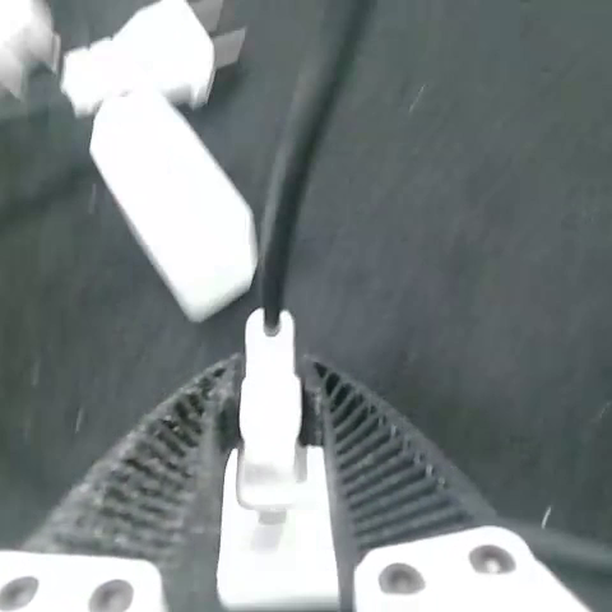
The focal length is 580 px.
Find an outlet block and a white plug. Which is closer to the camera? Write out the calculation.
Outlet block: at (172, 223), depth ≈ 14.2 cm
White plug: at (269, 400), depth ≈ 11.9 cm
Compare the depths: 11.9 < 14.2
Answer: white plug
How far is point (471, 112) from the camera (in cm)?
19.0
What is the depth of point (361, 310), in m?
0.167
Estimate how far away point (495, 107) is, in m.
0.192
